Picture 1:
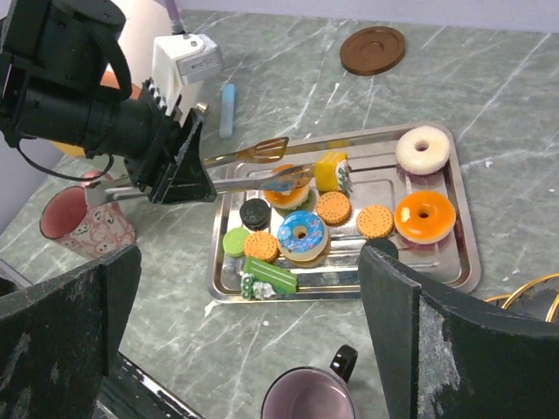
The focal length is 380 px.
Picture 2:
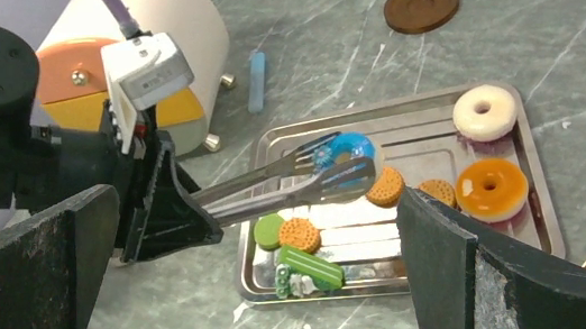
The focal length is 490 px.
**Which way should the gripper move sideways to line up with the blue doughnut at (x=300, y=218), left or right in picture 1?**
right

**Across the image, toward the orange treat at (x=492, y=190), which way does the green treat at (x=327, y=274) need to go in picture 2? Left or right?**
right

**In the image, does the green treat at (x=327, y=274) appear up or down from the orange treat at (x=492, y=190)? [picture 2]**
down

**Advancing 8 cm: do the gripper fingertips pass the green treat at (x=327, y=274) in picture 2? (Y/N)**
N

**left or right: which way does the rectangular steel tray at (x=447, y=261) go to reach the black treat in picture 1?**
left

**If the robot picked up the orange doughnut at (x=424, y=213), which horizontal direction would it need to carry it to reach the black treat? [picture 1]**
left

